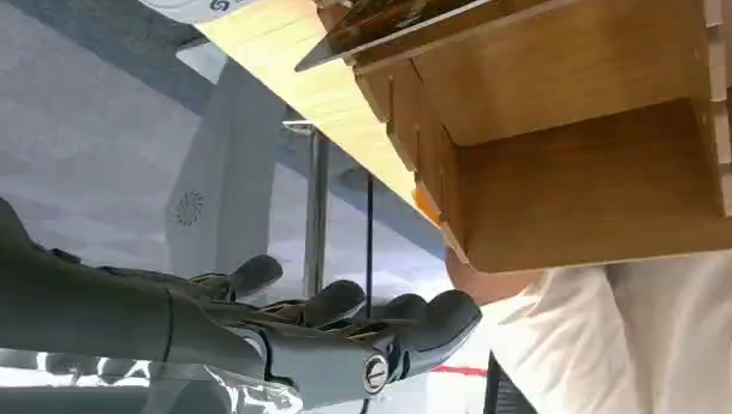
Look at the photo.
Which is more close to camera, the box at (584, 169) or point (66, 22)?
box at (584, 169)
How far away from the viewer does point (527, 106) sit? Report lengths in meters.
0.223
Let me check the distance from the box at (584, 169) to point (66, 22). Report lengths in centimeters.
157.1
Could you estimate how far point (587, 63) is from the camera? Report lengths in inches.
8.0
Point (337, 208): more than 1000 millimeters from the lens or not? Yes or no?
Yes.
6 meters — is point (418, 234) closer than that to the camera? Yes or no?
Yes.
